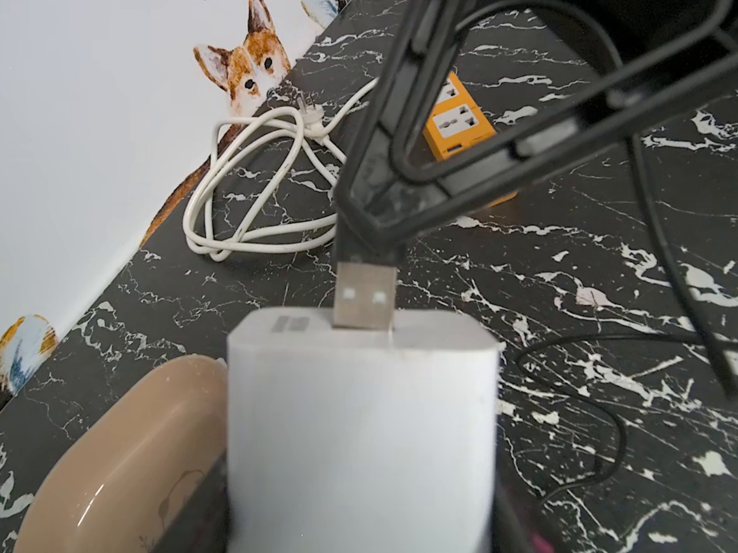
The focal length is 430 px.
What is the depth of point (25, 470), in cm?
35.3
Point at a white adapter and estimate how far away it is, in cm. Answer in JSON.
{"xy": [363, 413], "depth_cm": 7.1}
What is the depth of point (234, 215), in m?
0.466
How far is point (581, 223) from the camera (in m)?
0.317
